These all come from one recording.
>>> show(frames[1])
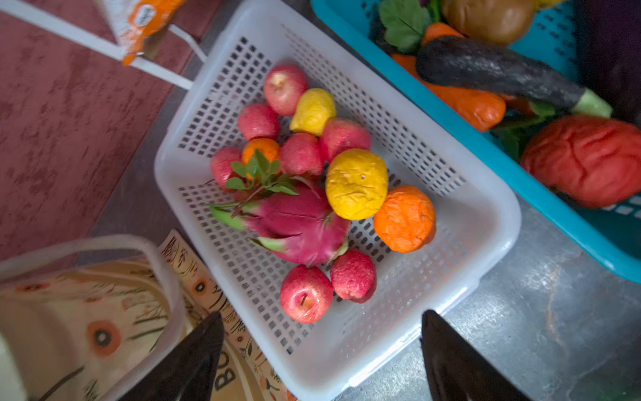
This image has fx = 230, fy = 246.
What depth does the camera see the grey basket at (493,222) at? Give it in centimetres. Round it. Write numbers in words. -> Seventeen centimetres.
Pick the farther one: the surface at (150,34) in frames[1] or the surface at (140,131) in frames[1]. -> The surface at (140,131) in frames[1].
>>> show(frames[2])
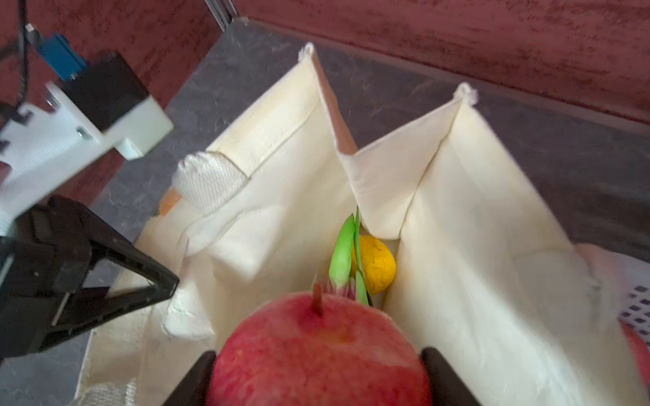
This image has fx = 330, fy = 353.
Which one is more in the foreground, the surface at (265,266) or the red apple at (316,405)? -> The red apple at (316,405).
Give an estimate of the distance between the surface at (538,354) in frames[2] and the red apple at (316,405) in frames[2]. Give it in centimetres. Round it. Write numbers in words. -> Twelve centimetres.
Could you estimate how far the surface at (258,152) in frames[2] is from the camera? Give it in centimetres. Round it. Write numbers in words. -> Twenty-one centimetres.
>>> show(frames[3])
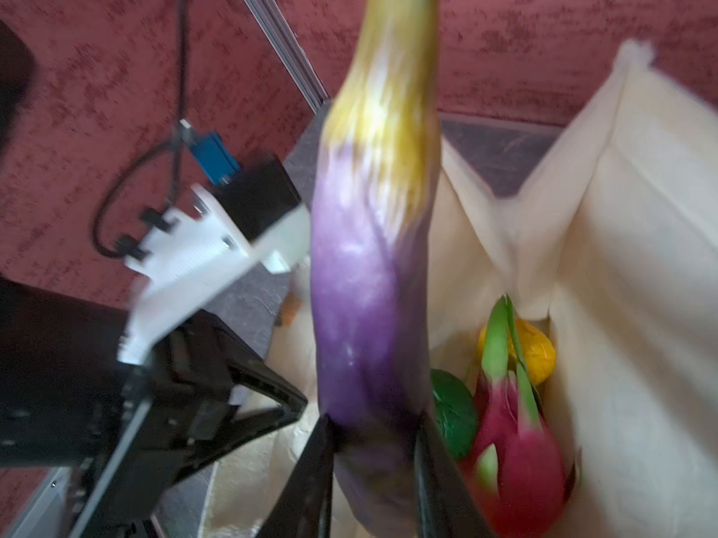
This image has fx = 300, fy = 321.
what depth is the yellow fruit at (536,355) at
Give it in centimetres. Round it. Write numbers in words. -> Twenty-three centimetres.
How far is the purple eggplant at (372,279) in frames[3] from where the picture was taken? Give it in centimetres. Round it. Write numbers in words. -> Seven centimetres.
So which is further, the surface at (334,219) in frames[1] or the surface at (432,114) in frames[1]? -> The surface at (334,219) in frames[1].
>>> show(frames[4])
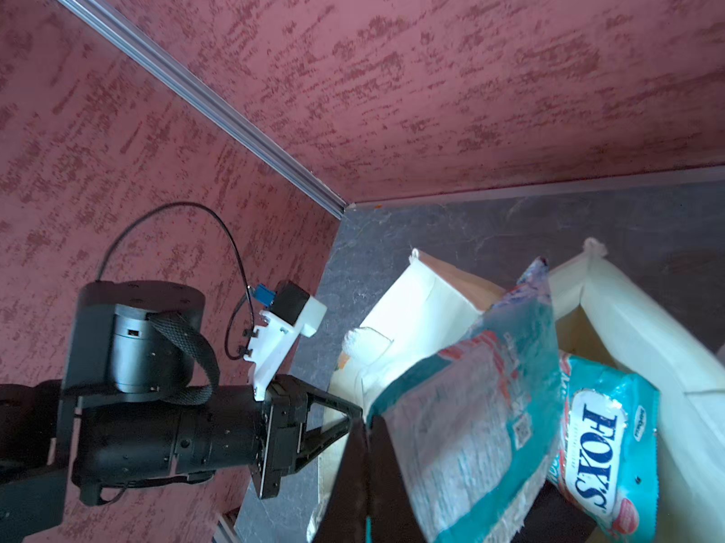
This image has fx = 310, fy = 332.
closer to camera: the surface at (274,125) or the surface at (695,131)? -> The surface at (695,131).
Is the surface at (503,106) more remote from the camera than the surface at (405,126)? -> No.
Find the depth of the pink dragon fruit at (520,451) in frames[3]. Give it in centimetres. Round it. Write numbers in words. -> Twenty-one centimetres.
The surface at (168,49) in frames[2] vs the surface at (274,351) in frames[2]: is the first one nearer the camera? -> No.
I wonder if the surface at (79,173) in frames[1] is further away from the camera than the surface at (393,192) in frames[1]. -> Yes.
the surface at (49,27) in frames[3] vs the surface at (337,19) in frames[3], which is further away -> The surface at (337,19) in frames[3].
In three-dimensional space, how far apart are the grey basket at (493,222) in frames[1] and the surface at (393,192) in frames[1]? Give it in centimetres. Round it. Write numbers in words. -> Nine centimetres.
